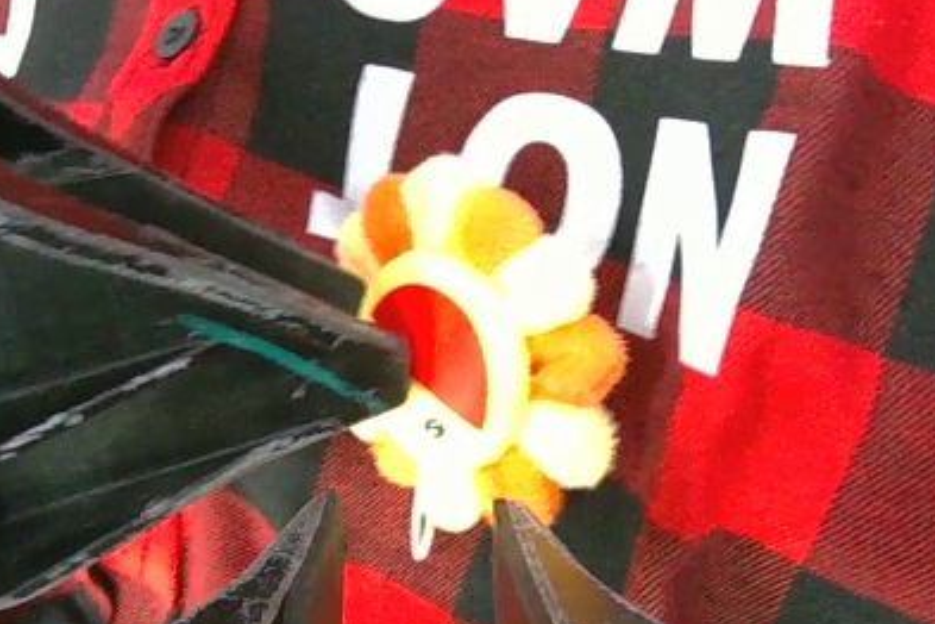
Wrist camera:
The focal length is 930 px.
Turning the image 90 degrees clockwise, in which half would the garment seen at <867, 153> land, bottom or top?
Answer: bottom
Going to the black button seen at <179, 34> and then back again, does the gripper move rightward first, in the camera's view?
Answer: no
